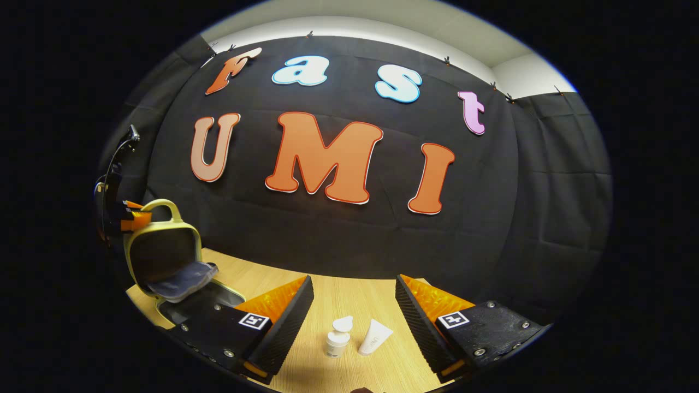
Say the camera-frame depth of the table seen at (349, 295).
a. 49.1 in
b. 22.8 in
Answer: b. 22.8 in
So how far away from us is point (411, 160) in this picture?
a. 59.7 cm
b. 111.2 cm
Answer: a. 59.7 cm
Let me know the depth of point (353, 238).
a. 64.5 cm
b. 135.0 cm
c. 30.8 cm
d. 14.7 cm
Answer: a. 64.5 cm
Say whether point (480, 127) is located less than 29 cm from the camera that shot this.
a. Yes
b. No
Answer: b. No
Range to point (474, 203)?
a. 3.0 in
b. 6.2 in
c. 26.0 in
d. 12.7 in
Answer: c. 26.0 in
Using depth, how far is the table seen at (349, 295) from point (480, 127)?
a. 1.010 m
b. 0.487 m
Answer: a. 1.010 m
